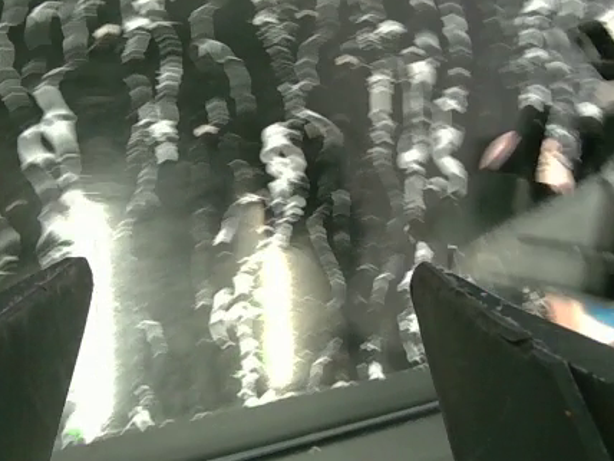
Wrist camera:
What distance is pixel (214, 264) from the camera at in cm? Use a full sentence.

Pixel (214, 264) has a depth from the camera of 38.8cm.

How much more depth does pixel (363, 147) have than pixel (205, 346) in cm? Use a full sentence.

Subtracting the depth of pixel (205, 346) from that of pixel (363, 147) gives 7.0cm.

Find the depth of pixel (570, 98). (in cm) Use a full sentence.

From where the picture was taken, pixel (570, 98) is about 60.2cm away.

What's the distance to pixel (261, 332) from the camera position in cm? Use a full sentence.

The scene depth at pixel (261, 332) is 40.9cm.

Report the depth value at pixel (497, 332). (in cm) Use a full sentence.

From where the picture was taken, pixel (497, 332) is about 10.2cm away.

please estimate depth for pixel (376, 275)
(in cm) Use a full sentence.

The camera is separated from pixel (376, 275) by 46.6cm.

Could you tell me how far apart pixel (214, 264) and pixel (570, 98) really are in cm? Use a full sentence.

The 3D distance between pixel (214, 264) and pixel (570, 98) comes to 43.4cm.

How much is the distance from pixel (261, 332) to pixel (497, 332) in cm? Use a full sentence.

The actual distance between pixel (261, 332) and pixel (497, 332) is close to 31.9cm.

